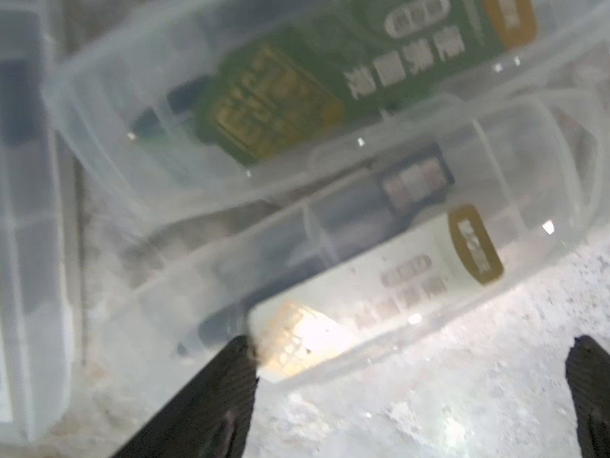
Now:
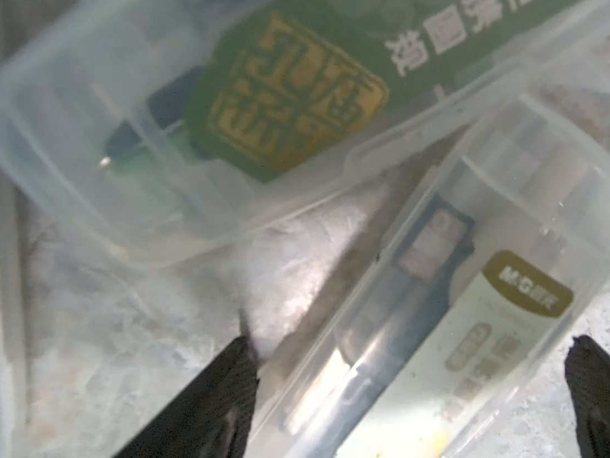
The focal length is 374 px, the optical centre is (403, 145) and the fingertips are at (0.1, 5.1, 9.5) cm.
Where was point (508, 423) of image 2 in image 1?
[482, 385]
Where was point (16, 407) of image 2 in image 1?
[75, 344]
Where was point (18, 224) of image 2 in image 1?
[77, 198]
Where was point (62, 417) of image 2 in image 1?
[109, 361]
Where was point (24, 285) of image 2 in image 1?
[81, 248]
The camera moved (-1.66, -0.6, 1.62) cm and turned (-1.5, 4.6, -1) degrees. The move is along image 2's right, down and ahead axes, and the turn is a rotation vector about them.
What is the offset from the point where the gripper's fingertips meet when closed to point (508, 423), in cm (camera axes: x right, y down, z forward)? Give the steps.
In image 1: (482, 385)
Lens distortion: small
Without the rotation = (482, 385) rotated by (1.5, -4.6, 1) degrees = (446, 369)
Shift in x = 446 − 508 = -62 px
Pixels from centre = 446 − 403 = 43 px
Depth = (focal length × move right − pixels from centre × move ahead) / shift = (374 × (-1.66) − 43 × 1.62) / (-62) = (-620.84 − 69.66) / (-62) = -690.5 / (-62) = 11.1 cm
Right of the camera ≈ 3.1 cm
Down from the camera ≈ 7.7 cm
From the fingertips = (right, down, depth) − fingertips = (3.1, 7.7, 11.1) − (0.1, 5.1, 9.5) = (3.0, 2.6, 1.6) cm
Would the fingertips close on that exact spot? no
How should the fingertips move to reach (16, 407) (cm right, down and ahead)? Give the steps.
In image 1: (75, 344)
Lens distortion: small
Without the rotation = (75, 344) rotated by (1.5, -4.6, 1) degrees = (19, 340)
Shift in y = 340 − 407 = -67 px
Pixels from centre = 340 − 145 = 195 px
Depth = (focal length × move down − pixels from centre × move ahead) / shift = (374 × (-0.6) − 195 × 1.62) / (-67) = (-224.4 − 315.9) / (-67) = -540.3 / (-67) = 8.1 cm
Right of the camera ≈ -8.4 cm
Down from the camera ≈ 5.3 cm
From the fingertips = (right, down, depth) − fingertips = (-8.4, 5.3, 8.1) − (0.1, 5.1, 9.5) = (-8.5, 0.2, -1.4) cm
Would the fingertips close on that exact spot? no
